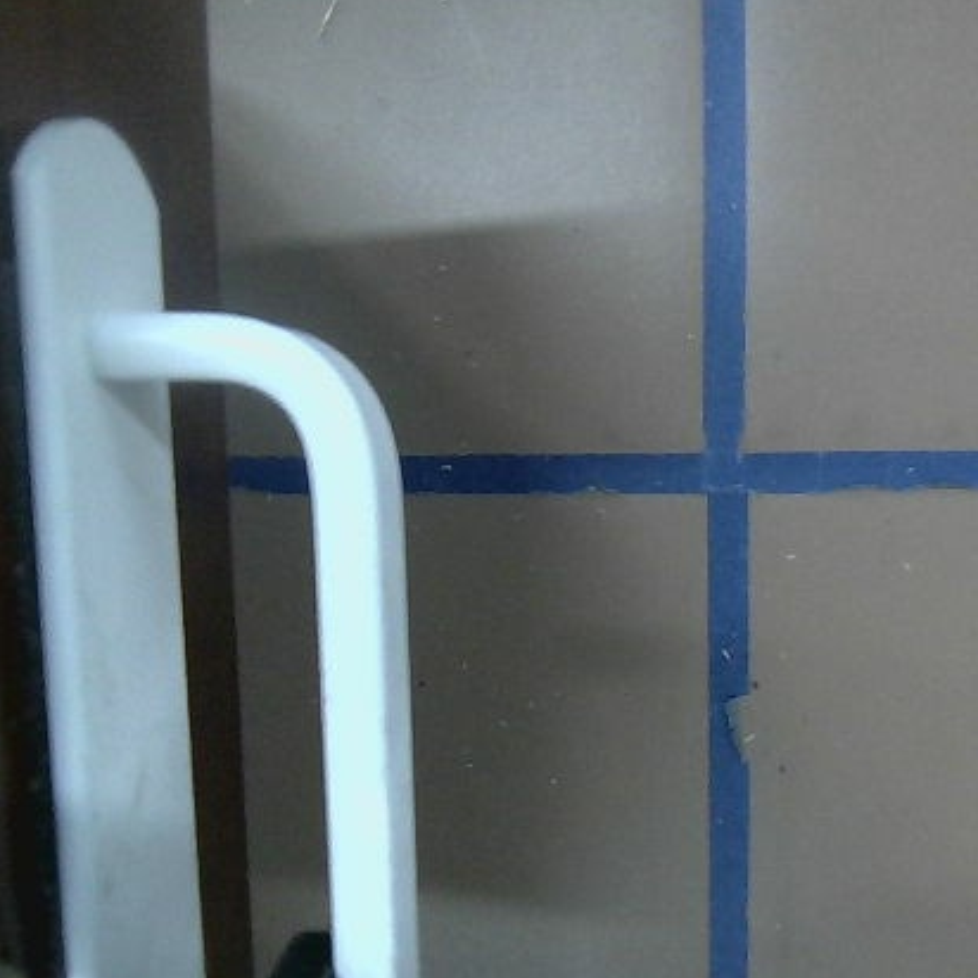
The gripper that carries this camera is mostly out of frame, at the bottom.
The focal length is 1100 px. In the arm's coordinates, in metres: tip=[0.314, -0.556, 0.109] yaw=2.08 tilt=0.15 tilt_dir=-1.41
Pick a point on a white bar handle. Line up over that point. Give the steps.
White bar handle: pixel (108, 352)
Going straight down, the gripper lands at: (728, 756)
Offset right in the picture ≈ -0.067 m
Offset up in the picture ≈ 0.085 m
Picture right, in the arm's axes = (cos(yaw), sin(yaw)) = (cos(2.08), sin(2.08)) = (-0.487, 0.873)
Picture up, in the arm's axes = (-sin(yaw), cos(yaw)) = (-0.873, -0.487)
Move = offset right · picture right + offset up · picture up = -0.067 · (-0.487, 0.873) + 0.085 · (-0.873, -0.487) = (-0.042, -0.100) m
New position = tip + move = (0.314, -0.556) + (-0.042, -0.100) = (0.272, -0.656) m
Length of the move = √((-0.042)² + (-0.100)²) = 0.108 m
Already lined up (within 0.02 m)? 0.108 ≥ 0.02, so no
